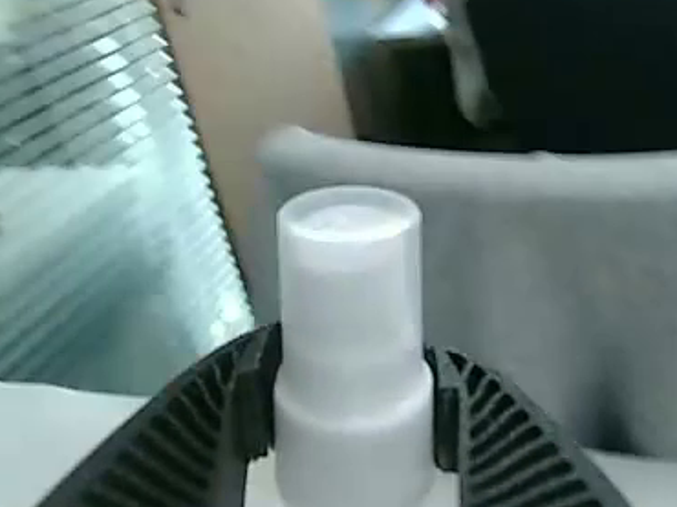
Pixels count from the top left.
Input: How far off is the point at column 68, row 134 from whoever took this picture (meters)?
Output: 1.088 m
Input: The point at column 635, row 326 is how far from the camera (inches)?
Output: 19.7 in
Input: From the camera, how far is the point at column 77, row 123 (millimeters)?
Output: 1100 mm
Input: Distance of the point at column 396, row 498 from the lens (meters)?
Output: 0.125 m
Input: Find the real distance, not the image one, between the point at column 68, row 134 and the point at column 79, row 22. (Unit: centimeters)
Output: 14.9 cm
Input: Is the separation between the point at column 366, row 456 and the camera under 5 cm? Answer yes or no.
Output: No
